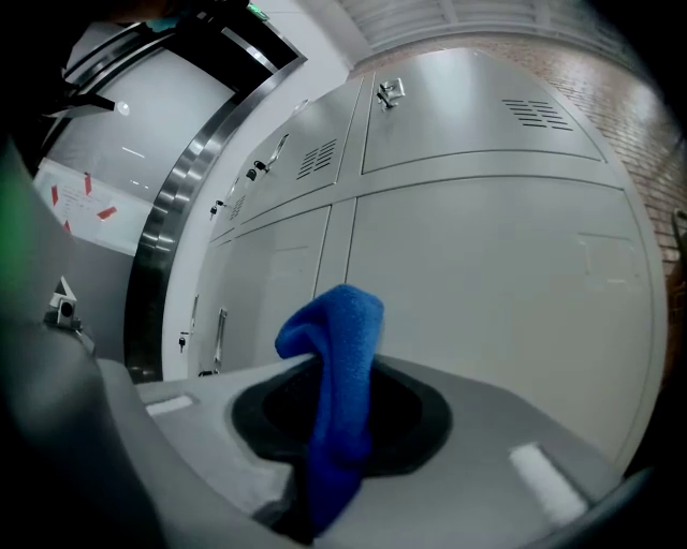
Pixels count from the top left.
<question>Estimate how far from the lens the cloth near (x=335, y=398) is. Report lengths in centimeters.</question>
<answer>~8.1 cm</answer>
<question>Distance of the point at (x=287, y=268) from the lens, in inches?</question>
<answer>~7.3 in</answer>
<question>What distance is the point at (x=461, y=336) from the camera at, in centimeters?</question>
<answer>~8.5 cm</answer>
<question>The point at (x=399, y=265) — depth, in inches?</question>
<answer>~4.6 in</answer>
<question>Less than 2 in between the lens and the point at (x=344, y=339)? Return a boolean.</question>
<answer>false</answer>
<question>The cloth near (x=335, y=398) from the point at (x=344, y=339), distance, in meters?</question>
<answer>~0.036 m</answer>
